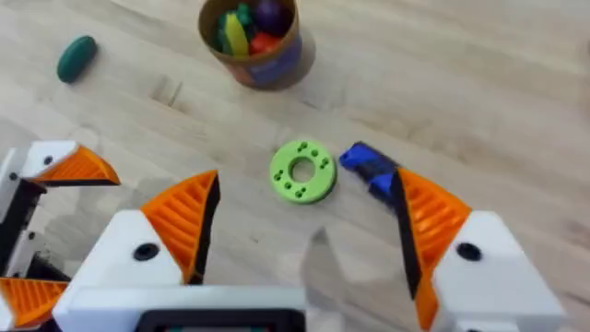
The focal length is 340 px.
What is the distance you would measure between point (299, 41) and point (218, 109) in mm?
163

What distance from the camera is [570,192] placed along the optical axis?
1.356 feet

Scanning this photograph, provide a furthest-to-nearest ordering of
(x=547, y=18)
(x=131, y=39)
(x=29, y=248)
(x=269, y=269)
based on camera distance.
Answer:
(x=131, y=39) → (x=547, y=18) → (x=269, y=269) → (x=29, y=248)

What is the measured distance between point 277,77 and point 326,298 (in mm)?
313

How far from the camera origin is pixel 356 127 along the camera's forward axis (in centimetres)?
48.4

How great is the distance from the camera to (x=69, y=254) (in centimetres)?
49.8

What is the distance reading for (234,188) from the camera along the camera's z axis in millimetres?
485

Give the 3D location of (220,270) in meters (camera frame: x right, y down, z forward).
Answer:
(-0.105, 0.148, 0.453)

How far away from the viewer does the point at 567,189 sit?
0.415 meters

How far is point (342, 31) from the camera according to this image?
0.537 meters

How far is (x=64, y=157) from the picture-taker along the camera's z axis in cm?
33.7

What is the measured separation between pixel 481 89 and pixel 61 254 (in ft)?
2.147

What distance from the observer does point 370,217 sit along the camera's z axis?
44.2cm

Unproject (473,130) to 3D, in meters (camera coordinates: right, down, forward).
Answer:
(0.236, -0.041, 0.456)

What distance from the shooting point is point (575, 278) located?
0.383 m

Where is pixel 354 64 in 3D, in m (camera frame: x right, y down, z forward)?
(0.085, -0.148, 0.517)

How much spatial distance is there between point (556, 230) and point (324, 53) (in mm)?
389

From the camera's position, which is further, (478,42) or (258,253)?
(478,42)

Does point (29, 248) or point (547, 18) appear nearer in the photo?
point (29, 248)

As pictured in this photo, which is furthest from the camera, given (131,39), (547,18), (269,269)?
(131,39)

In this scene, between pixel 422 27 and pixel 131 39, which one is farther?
pixel 131 39

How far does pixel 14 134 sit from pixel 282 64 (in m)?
0.485

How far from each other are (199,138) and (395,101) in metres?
0.299
